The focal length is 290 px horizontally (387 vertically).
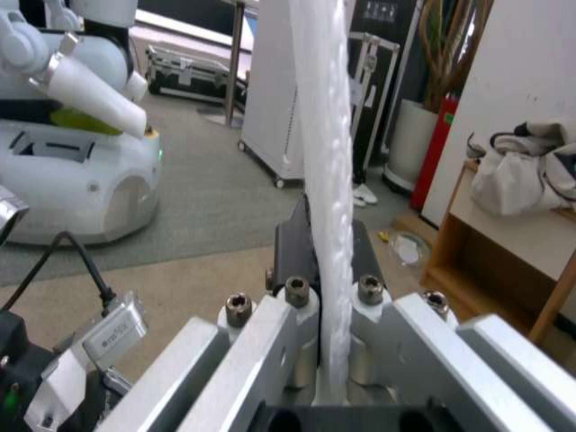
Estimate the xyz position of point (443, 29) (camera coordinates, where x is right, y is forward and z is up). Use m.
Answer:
(1.085, 2.035, 0.988)

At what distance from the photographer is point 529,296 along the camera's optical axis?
1171 mm

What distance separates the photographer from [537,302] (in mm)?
1151

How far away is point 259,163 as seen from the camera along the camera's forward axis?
1961 mm

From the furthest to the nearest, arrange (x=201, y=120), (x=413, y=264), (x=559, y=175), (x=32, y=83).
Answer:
(x=201, y=120) > (x=413, y=264) > (x=559, y=175) > (x=32, y=83)

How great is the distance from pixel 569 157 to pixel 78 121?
5.311 feet

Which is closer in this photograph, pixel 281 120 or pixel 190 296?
pixel 190 296

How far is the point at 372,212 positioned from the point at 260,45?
40.88 inches

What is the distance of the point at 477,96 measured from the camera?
1.631m

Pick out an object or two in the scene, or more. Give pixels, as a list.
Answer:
- slipper (327, 150)

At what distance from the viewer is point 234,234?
1230 millimetres

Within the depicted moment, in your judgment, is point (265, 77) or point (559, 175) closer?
point (559, 175)

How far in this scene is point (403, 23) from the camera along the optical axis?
87.21 inches

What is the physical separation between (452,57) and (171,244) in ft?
6.800

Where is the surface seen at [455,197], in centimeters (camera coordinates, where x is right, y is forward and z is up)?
(66.4, 115.5, 5.7)

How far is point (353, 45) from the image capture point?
78.39 inches

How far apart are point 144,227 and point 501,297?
1.448m

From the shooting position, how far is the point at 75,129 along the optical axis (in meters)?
0.957
